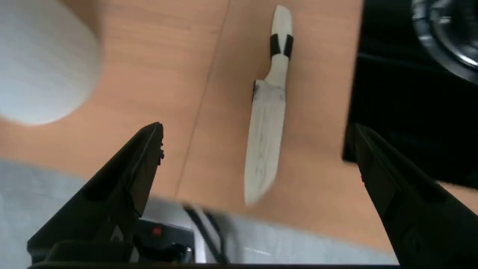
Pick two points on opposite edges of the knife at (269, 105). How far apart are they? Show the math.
Physical size ≈ 4.7 cm
Edge pixels: (251, 103), (285, 107)
Size in the image = √((285 − 251)² + (107 − 103)²) = 34 px
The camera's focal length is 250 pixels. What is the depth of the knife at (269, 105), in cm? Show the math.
Distance = focal length × physical size / size in the image = 250 × 4.7 / 34 = 34.6 cm
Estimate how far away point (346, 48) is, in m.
0.354
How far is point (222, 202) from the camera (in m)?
0.309
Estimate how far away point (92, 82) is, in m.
0.343
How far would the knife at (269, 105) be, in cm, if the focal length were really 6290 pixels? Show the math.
Distance = focal length × physical size / size in the image = 6290 × 4.7 / 34 = 869.5 cm
